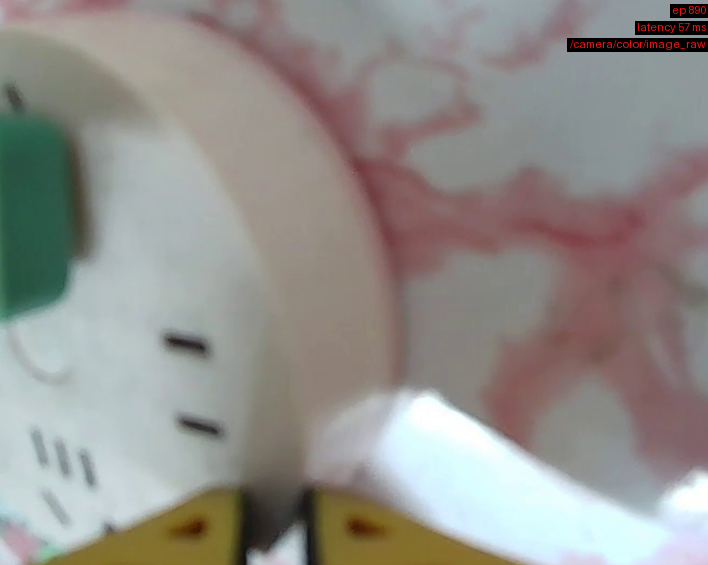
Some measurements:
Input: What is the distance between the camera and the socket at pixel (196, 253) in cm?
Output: 8.6 cm
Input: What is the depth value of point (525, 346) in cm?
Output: 10.1 cm
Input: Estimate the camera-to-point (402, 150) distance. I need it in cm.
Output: 10.0 cm
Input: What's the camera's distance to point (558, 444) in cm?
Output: 10.4 cm
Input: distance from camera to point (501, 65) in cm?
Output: 9.0 cm
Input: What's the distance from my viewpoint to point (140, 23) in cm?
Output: 9.7 cm
